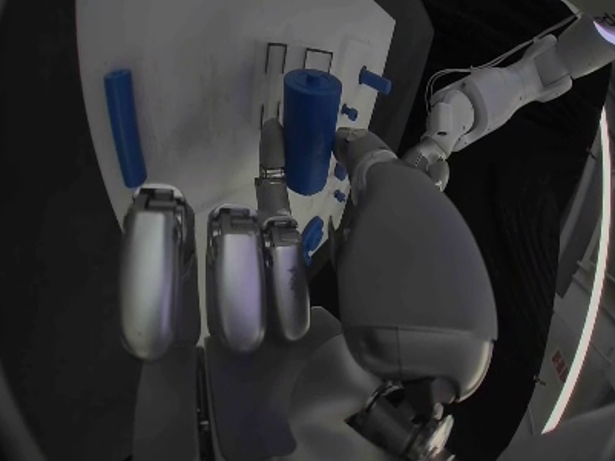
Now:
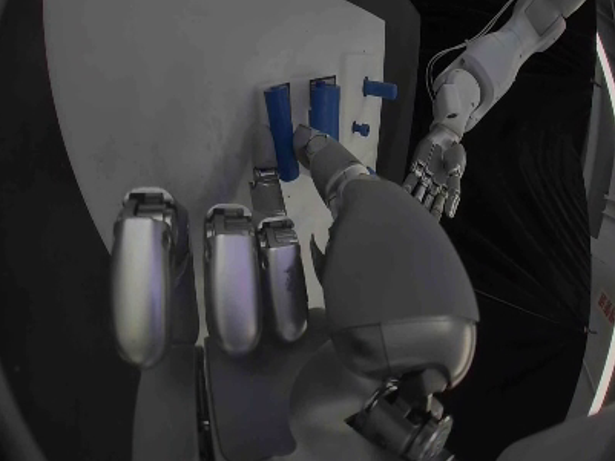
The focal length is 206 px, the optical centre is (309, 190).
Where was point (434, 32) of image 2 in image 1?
[444, 51]
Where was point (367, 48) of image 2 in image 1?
[371, 40]
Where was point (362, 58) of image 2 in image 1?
[365, 48]
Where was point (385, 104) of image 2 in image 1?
[379, 98]
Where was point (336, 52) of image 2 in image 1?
[339, 34]
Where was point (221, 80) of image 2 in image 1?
[226, 25]
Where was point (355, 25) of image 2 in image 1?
[363, 15]
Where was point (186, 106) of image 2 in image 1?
[190, 39]
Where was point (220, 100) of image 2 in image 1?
[221, 43]
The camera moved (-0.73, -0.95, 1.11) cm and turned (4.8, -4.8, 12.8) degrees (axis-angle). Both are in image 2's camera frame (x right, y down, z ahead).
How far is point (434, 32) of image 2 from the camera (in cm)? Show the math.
In image 1: (444, 51)
Lens distortion: too large to triangulate
Estimated depth ≈ 91.5 cm
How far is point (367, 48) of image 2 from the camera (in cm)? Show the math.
In image 1: (371, 40)
Lens distortion: too large to triangulate
Estimated depth ≈ 25.6 cm
